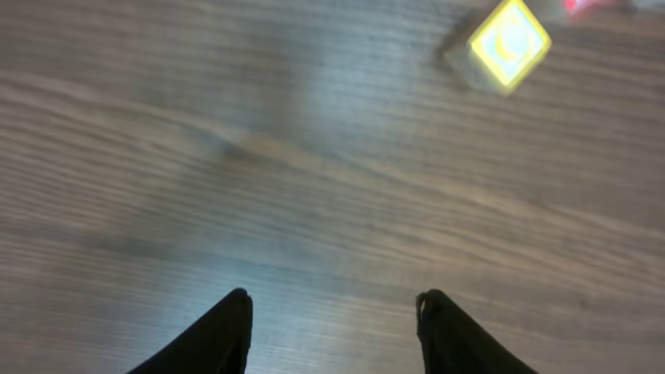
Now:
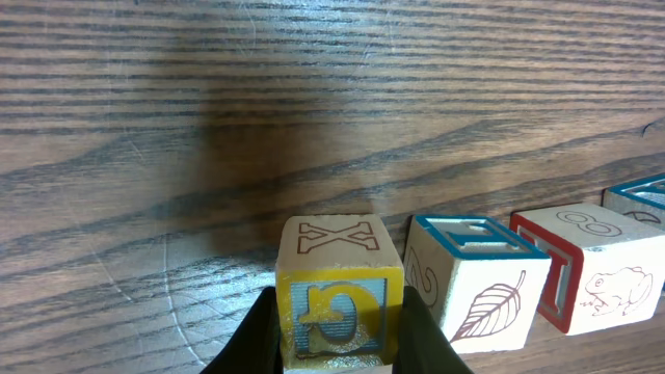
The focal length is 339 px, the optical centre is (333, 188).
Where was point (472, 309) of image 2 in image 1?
out of view
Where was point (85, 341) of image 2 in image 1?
out of view
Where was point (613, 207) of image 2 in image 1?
out of view
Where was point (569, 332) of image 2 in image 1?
out of view
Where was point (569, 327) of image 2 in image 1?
out of view
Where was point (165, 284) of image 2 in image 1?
out of view
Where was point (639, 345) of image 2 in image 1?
out of view
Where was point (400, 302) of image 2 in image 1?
on the gripper
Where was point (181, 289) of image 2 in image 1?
out of view
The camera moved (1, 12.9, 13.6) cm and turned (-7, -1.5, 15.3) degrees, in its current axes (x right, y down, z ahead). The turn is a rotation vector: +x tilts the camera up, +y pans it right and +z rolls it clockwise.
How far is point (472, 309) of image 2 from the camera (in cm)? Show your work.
Same point in image 1: out of view, so can't triangulate
Depth ≈ 9.0 cm
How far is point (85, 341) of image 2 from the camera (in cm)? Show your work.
Same point in image 1: out of view, so can't triangulate
Depth ≈ 10.5 cm
